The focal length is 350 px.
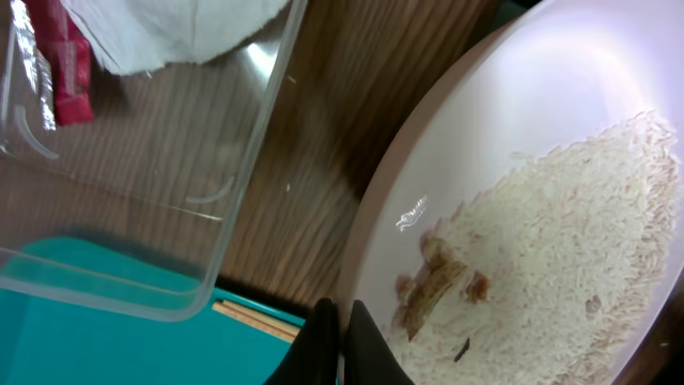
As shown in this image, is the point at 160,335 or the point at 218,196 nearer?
the point at 218,196

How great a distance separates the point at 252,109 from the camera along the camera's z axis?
23.8 cm

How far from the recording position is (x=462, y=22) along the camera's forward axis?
0.231 m

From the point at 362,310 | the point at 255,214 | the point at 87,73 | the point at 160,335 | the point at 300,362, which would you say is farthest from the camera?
the point at 160,335

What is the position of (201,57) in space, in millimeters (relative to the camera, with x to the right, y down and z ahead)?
(-80, -78, 201)

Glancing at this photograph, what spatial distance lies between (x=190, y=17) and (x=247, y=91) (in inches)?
2.25

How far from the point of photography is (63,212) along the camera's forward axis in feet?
0.818

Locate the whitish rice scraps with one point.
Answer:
(545, 246)

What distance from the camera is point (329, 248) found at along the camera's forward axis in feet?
0.884

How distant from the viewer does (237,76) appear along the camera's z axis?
0.231m

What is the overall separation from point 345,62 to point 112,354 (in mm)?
295

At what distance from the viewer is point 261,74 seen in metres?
0.232

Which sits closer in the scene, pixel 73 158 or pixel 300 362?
pixel 300 362

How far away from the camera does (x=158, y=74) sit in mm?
227

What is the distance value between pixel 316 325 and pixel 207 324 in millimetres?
240

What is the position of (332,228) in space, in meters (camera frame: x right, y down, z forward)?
(-0.005, 0.029, 0.266)

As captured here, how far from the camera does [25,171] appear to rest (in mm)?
239

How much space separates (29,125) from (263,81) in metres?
0.161
